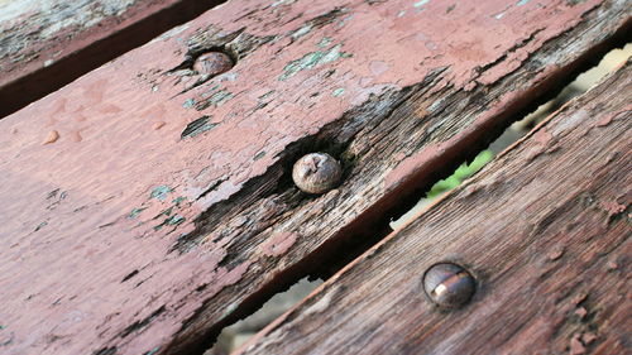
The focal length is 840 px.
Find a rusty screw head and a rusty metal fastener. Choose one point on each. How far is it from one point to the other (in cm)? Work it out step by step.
Rusty screw head: at (316, 172), depth ≈ 22.1 cm
Rusty metal fastener: at (449, 284), depth ≈ 20.6 cm
Offset in the image plane ≈ 4.3 cm
Depth offset = 22.1 − 20.6 = 1.5 cm
Distance = √(offset in the image plane² + depth offset²) = √(4.3² + 1.5²) = 4.6 cm
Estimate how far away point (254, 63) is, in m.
0.243
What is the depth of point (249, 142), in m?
0.226
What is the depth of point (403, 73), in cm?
23.9
